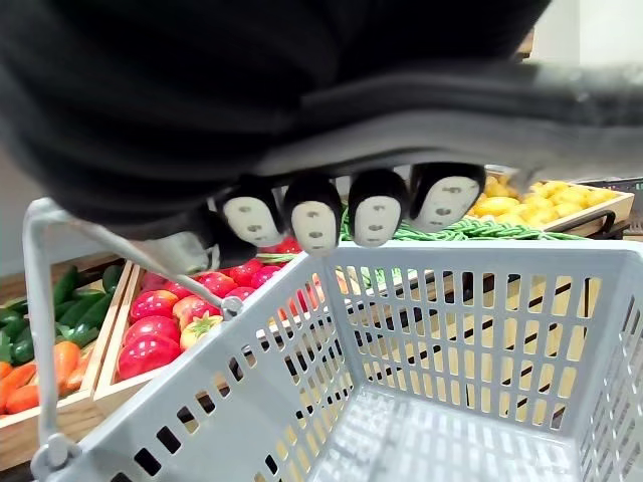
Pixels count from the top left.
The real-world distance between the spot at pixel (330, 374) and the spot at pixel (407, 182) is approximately 13 in.
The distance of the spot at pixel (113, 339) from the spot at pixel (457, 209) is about 21 in.
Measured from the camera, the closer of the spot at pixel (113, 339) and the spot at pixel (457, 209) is the spot at pixel (457, 209).
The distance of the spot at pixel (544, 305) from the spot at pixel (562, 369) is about 2 in.
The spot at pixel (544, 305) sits 9 in from the camera.
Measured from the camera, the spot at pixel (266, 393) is 10 in away.
